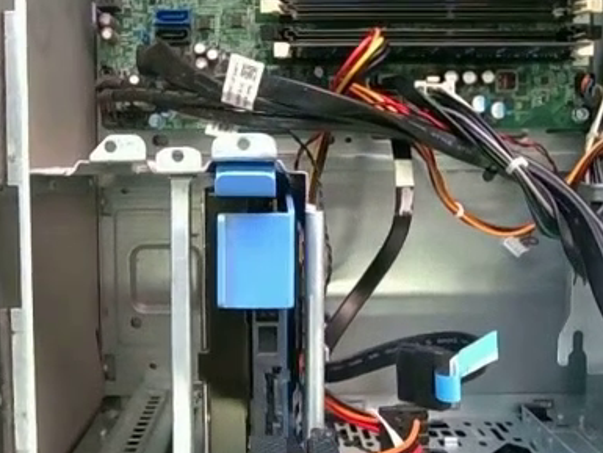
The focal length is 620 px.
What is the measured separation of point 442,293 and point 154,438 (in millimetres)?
165

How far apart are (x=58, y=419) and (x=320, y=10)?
213mm

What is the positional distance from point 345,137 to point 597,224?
0.410 ft

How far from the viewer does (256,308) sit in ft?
0.577

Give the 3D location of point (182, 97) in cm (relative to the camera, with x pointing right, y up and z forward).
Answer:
(-4.8, 5.2, 24.7)

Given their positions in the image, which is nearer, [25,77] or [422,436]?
[25,77]

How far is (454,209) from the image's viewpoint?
0.309 metres

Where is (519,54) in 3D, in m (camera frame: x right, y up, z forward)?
(0.103, 0.082, 0.298)

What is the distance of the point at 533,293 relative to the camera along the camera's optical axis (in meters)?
0.340

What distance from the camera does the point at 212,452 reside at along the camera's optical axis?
0.589 ft

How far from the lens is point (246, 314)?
0.582ft

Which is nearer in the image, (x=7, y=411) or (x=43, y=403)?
(x=7, y=411)

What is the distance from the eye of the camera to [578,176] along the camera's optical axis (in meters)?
0.296

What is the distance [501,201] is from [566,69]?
7.2 cm

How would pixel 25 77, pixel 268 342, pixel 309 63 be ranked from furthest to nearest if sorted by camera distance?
pixel 309 63, pixel 268 342, pixel 25 77

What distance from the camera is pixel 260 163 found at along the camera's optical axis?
0.170 metres

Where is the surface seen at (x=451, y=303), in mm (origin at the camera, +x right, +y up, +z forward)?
(79, -40, 338)

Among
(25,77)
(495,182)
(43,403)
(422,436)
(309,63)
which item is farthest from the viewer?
(495,182)

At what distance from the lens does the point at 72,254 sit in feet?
0.882

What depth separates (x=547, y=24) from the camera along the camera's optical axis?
0.305 m

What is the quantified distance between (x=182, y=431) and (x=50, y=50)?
0.501 ft

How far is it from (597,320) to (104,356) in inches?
9.30

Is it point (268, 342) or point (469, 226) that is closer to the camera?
point (268, 342)
